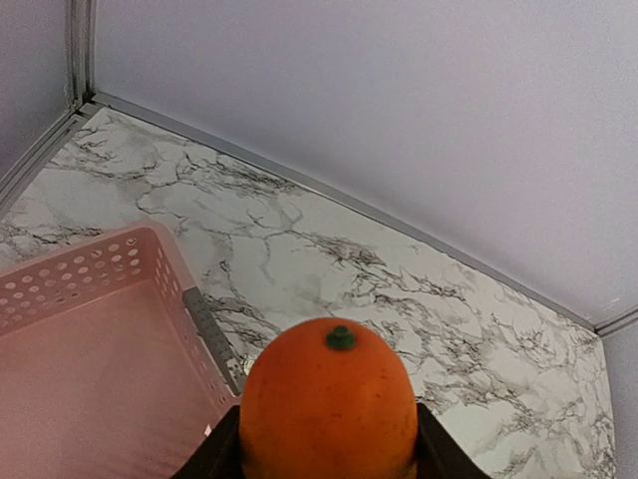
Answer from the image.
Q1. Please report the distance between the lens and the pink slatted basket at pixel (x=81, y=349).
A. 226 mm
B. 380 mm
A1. A

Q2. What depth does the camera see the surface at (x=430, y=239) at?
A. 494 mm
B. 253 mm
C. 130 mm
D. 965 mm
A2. A

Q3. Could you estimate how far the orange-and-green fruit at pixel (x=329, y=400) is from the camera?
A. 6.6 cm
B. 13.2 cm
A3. A

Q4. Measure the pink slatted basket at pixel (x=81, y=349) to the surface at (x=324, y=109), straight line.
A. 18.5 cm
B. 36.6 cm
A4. B

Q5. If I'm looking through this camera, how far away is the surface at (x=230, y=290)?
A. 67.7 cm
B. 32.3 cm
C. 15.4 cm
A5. B

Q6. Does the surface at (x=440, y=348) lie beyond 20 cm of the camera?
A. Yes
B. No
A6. A

